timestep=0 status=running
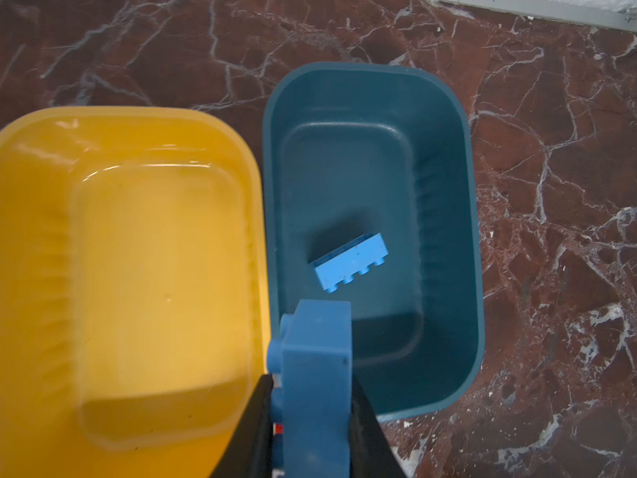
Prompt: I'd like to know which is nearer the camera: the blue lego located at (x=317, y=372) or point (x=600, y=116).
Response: The blue lego located at (x=317, y=372).

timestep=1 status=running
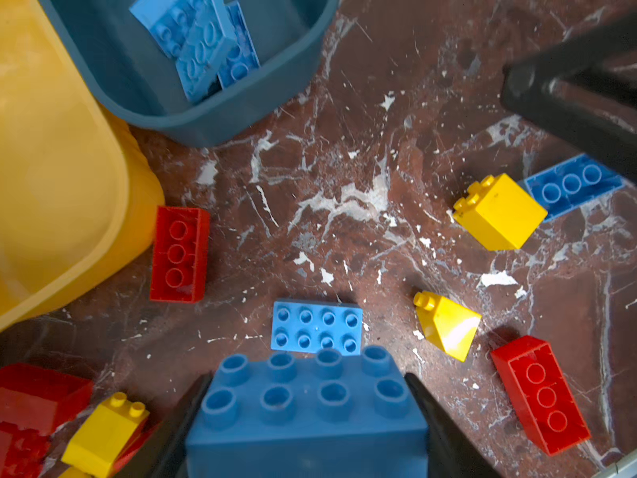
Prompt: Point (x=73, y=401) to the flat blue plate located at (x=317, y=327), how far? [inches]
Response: 7.2 inches.

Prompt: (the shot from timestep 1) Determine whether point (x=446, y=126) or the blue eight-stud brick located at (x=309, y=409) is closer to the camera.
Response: The blue eight-stud brick located at (x=309, y=409).

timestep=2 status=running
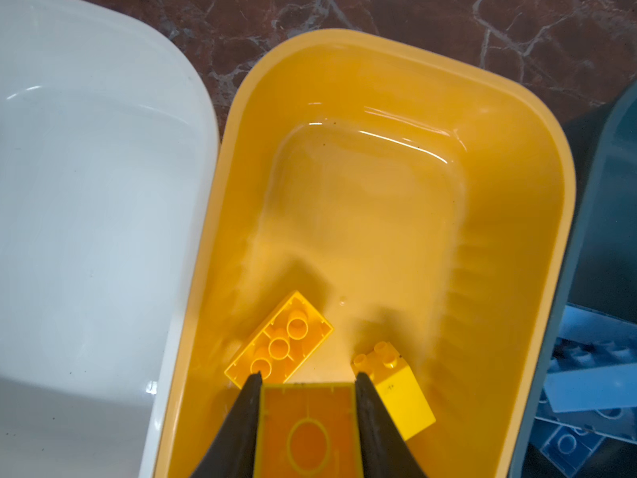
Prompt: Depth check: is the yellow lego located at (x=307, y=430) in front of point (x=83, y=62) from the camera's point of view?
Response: Yes.

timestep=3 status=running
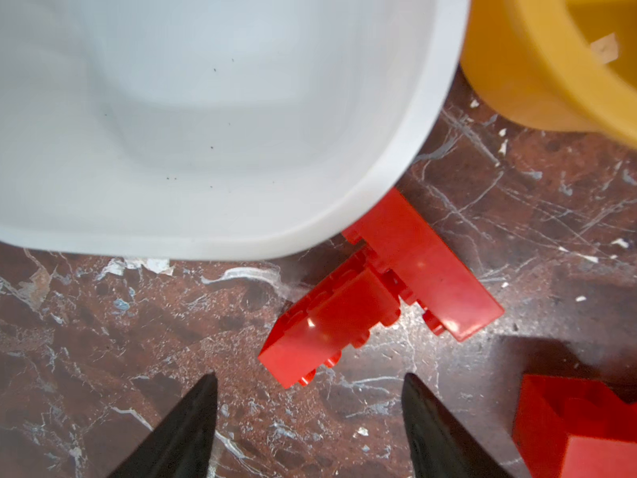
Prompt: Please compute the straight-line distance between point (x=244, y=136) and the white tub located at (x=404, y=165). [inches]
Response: 3.5 inches.

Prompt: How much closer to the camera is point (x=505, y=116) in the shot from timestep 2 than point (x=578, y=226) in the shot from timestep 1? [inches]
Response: 3.3 inches.

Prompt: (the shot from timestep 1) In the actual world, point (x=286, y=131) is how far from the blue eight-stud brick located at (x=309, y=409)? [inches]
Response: 7.6 inches.

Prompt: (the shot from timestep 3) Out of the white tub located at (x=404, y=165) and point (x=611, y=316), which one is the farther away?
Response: Point (x=611, y=316).

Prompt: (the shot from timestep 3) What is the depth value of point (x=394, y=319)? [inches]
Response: 4.2 inches.

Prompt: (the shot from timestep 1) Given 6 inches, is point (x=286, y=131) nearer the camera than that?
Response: No.

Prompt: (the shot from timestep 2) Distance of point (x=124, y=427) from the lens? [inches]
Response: 6.9 inches.

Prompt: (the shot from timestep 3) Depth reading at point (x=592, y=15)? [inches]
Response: 3.7 inches.

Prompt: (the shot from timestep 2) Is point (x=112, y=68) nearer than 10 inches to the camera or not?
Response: Yes.

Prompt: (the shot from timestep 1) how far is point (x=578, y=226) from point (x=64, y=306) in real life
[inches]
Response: 16.2 inches.

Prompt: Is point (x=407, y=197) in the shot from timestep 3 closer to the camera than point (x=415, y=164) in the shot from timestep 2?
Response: Yes.

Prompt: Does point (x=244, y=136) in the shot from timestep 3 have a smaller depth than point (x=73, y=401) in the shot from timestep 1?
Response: Yes.

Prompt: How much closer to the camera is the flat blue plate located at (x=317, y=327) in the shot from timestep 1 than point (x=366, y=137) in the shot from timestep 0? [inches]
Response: 2.9 inches.

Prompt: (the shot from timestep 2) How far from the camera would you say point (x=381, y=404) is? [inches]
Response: 3.1 inches.

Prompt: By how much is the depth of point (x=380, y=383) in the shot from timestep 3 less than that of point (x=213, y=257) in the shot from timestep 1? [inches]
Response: 2.5 inches.

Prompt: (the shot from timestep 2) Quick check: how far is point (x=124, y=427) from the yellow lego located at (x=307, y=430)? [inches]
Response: 7.0 inches.

